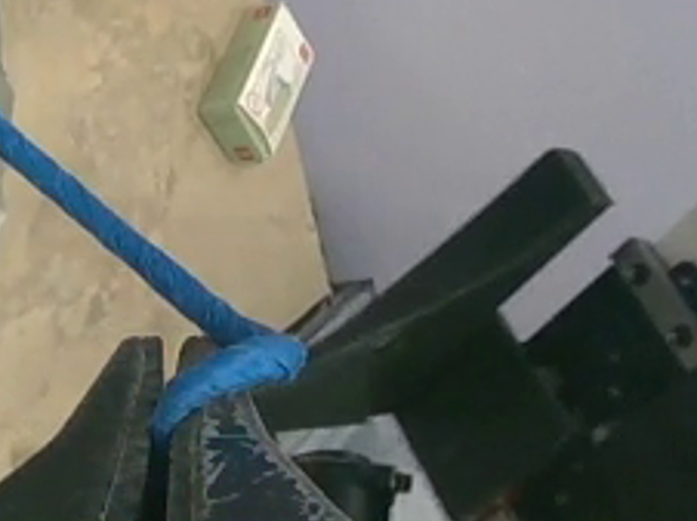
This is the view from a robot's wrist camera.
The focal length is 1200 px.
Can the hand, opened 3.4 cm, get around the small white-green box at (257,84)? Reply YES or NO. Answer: NO
